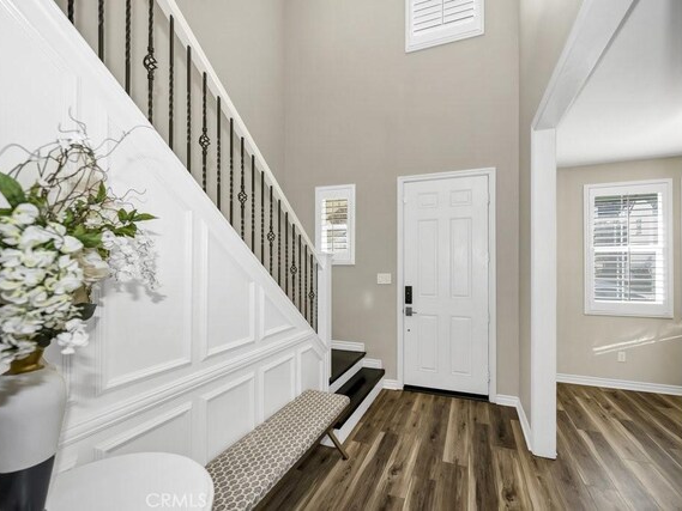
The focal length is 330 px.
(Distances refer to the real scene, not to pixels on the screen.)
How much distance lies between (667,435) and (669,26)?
3.02m

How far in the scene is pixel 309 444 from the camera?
1815 millimetres

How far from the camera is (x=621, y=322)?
3.75 m

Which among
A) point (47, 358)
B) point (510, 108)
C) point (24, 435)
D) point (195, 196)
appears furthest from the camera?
point (510, 108)

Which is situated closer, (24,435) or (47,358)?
(24,435)

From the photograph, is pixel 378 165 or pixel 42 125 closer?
pixel 42 125

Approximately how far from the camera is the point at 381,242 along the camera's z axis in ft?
12.0

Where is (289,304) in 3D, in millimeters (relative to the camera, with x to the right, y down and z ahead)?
(-356, 342, 2331)

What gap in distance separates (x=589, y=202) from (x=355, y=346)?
3.19m

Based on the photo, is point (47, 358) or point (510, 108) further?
point (510, 108)

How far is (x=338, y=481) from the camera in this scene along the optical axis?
2110 millimetres

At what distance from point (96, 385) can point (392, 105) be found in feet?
11.6

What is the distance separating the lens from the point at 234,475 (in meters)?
1.54

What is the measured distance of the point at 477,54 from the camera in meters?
3.33

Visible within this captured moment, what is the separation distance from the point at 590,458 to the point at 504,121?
290cm

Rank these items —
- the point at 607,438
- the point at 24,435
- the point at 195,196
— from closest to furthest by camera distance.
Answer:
the point at 24,435, the point at 195,196, the point at 607,438

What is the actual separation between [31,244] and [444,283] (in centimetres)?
325

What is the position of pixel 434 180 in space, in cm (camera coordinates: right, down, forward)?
(98, -79, 347)

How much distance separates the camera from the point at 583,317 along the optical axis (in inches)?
154

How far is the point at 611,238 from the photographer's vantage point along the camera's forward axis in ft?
12.5

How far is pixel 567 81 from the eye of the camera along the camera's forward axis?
1780mm

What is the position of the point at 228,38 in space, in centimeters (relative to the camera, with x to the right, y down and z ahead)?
(-108, -208, 322)

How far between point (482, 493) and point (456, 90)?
344cm
